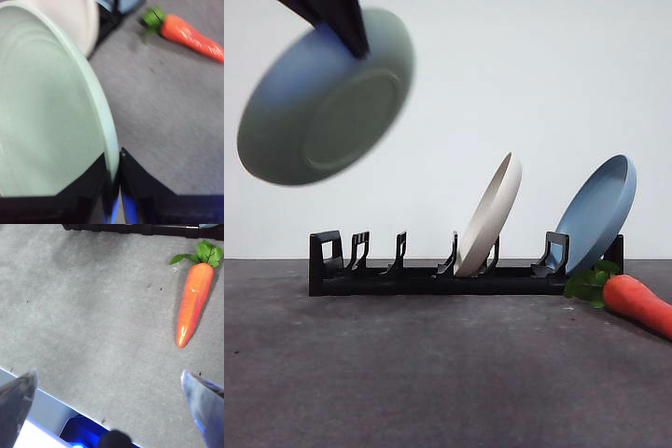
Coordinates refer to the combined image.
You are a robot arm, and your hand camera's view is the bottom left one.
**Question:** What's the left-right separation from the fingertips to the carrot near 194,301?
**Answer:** Right 12.9 cm.

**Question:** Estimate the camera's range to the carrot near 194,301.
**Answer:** 32.7 cm.

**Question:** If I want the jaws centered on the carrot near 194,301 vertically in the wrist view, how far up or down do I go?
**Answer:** Up 0.4 cm.

